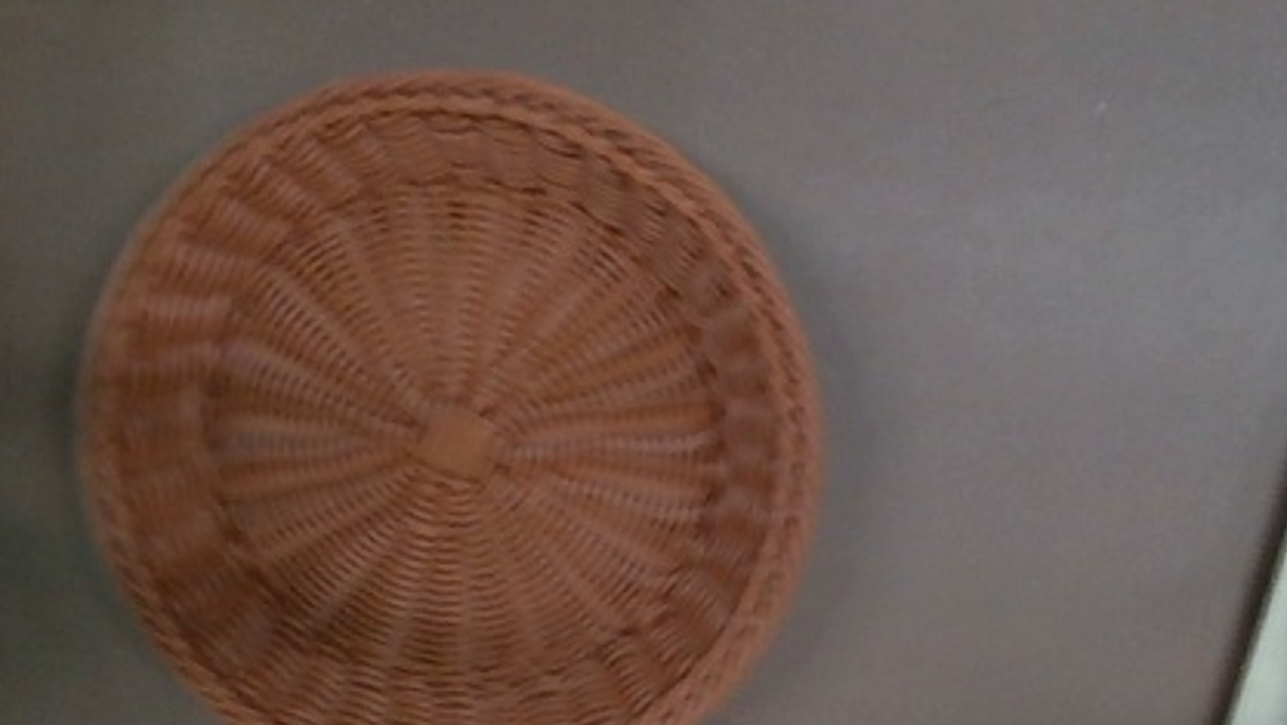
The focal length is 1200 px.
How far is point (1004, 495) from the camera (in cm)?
52.5
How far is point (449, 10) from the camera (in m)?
0.49
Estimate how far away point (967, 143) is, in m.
0.50
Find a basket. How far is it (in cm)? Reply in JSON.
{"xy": [455, 436], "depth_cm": 50.8}
